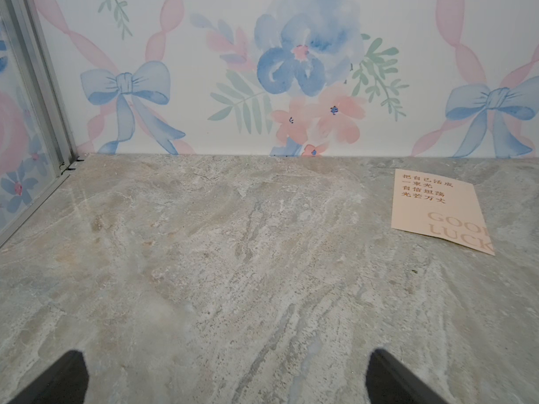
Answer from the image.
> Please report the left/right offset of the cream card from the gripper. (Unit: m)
Looks like 0.250 meters to the right.
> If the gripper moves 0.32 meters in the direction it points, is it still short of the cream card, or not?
nope
